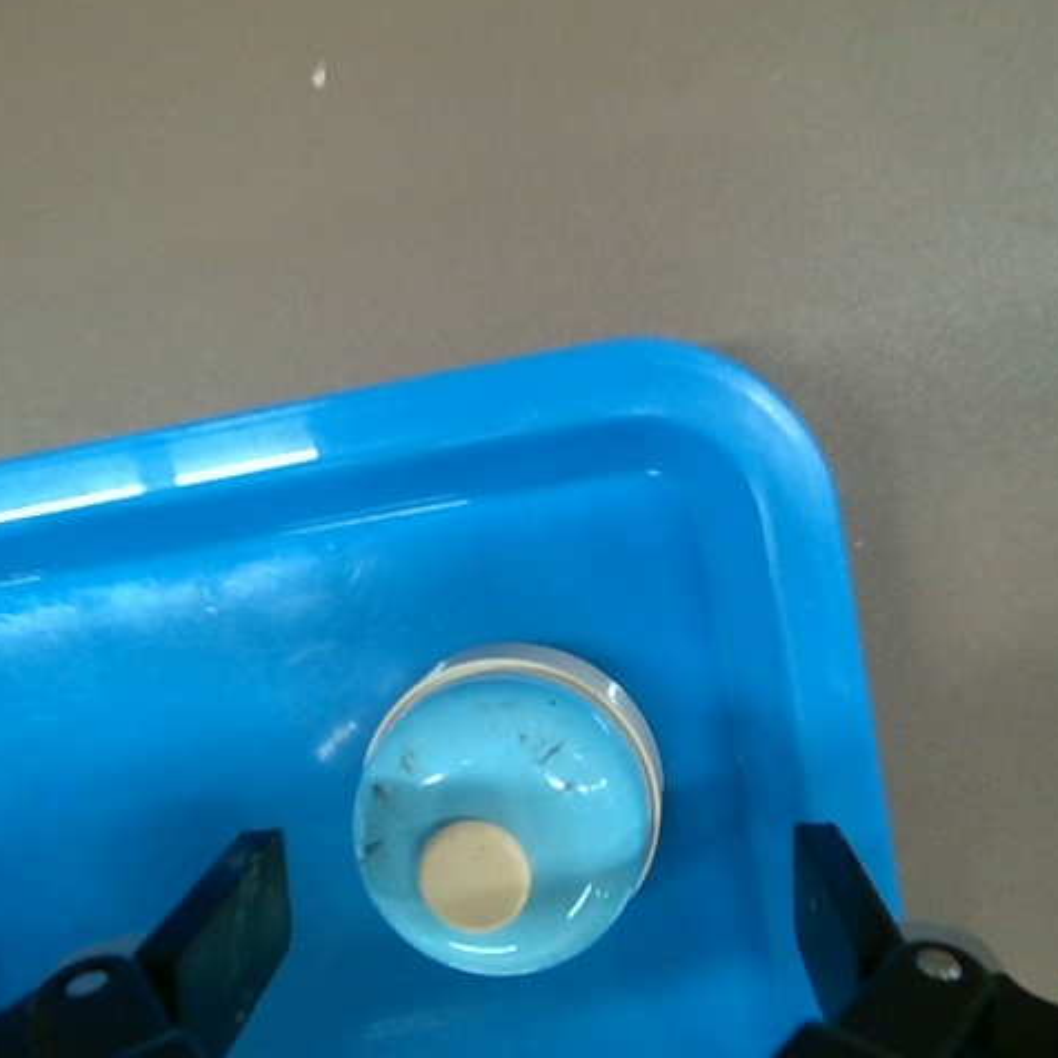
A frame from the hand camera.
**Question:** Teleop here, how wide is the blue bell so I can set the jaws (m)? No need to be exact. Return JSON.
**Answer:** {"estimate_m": 0.06}

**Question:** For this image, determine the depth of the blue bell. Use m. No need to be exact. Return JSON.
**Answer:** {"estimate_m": 0.15}

